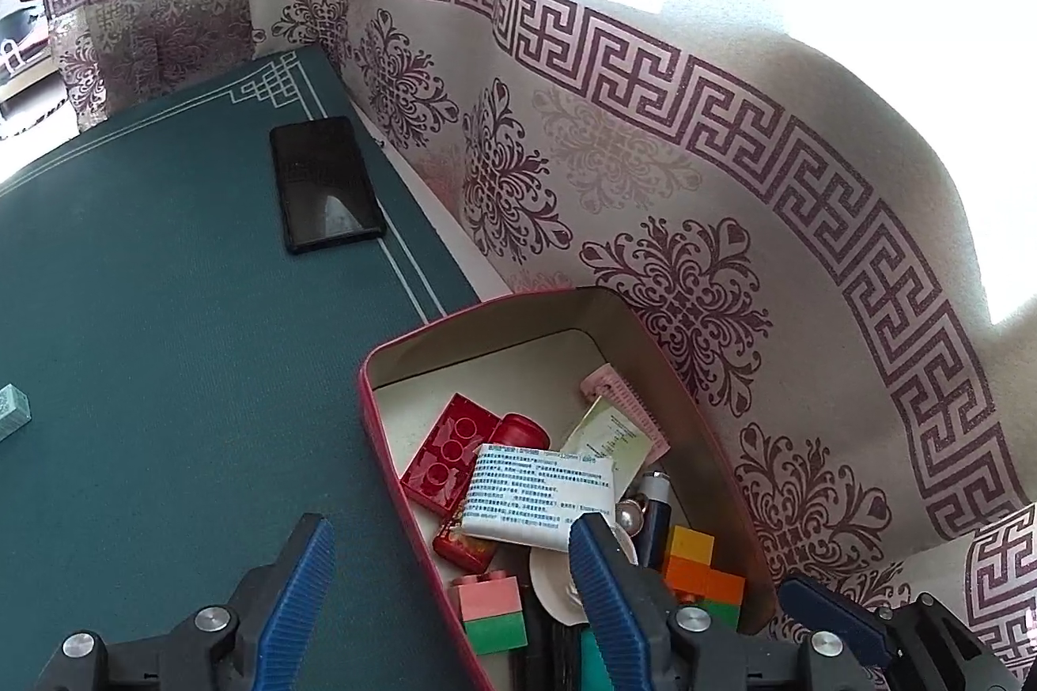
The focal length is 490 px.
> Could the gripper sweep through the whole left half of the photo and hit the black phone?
yes
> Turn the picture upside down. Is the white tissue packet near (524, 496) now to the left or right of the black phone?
left
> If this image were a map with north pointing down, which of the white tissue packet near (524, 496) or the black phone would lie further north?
the white tissue packet
